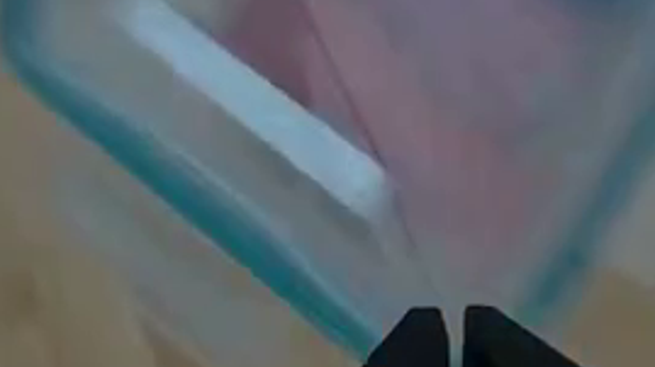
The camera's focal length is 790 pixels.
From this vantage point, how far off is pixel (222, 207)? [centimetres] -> 27.8 cm
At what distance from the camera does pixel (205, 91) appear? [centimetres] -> 28.5 cm
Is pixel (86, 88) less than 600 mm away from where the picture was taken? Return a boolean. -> True
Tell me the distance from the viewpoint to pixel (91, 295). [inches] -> 11.8 in
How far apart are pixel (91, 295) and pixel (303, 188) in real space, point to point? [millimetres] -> 96 mm
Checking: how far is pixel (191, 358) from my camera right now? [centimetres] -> 27.9 cm
